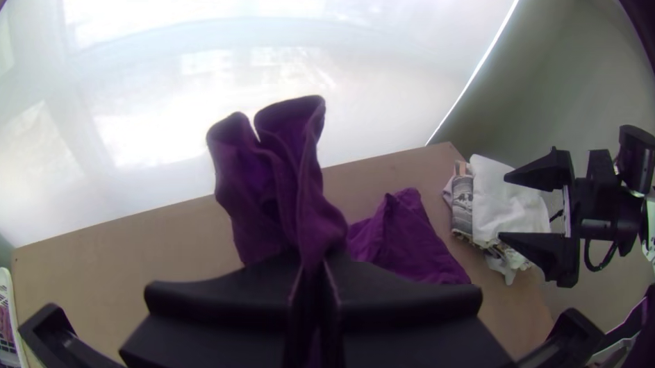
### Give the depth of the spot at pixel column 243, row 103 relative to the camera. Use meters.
0.521 meters

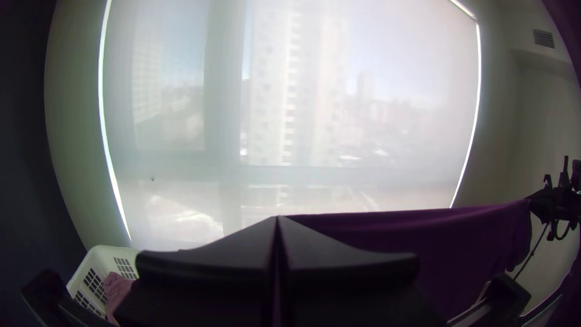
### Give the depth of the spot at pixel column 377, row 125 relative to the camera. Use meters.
0.760 meters

